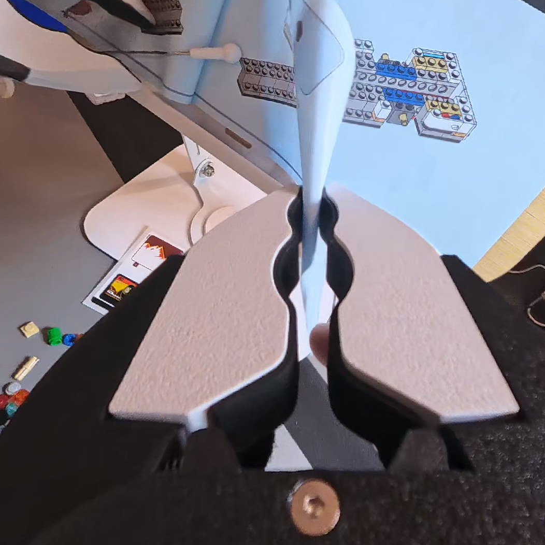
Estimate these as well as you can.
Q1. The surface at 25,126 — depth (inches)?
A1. Approx. 16.3 inches

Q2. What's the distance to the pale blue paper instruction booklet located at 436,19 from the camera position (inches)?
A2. Approx. 6.4 inches

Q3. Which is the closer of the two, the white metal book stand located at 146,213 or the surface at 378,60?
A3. The surface at 378,60

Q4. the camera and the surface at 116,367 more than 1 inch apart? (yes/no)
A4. Yes

